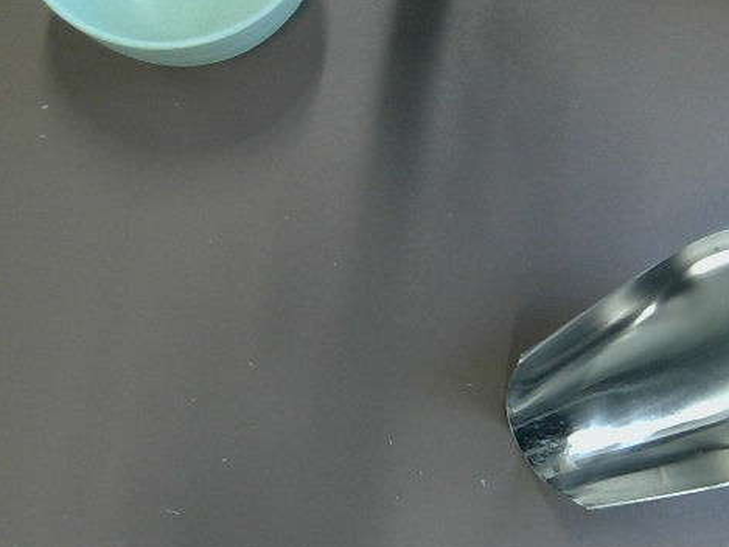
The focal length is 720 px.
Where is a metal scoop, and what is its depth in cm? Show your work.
Position in the image: (706, 375)
Edges: (667, 260), (711, 487)
Apparent size = √((711 − 667)² + (487 − 260)²) = 231 px
Real size ≈ 9.2 cm
Distance from the camera = focal length × real size / apparent size = 720 × 9.2 / 231 = 28.7 cm
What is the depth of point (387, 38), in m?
0.34
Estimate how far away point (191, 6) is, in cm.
34.0
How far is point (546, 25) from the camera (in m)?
0.33
